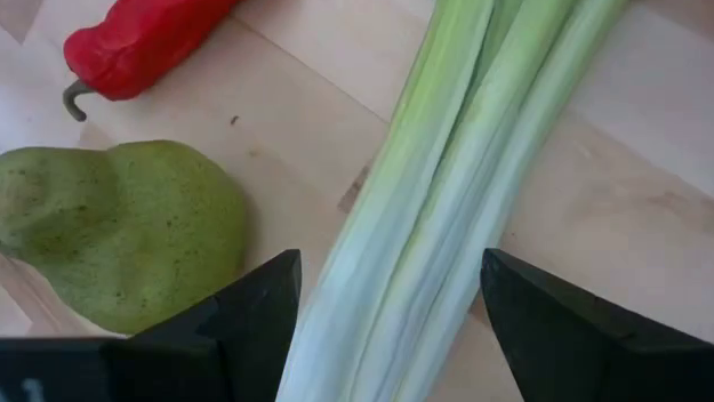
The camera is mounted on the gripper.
**Question:** What's the range from the camera to the smooth ribbed leek near (447, 200)?
A) 49.8 cm
B) 12.2 cm
C) 6.0 cm
D) 24.7 cm
**Answer:** B)

**Question:** What's the range from the camera to the point at (640, 198)?
A) 13.4 cm
B) 23.3 cm
**Answer:** A)

**Question:** What's the range from the camera to the point at (63, 73)?
A) 22.2 cm
B) 10.9 cm
C) 5.3 cm
**Answer:** A)

**Question:** What's the range from the camera to the point at (175, 130)?
A) 19.8 cm
B) 66.1 cm
C) 36.1 cm
**Answer:** A)

**Question:** What's the range from the camera to the point at (234, 79)?
A) 12.1 cm
B) 43.7 cm
C) 28.5 cm
D) 18.6 cm
**Answer:** D)

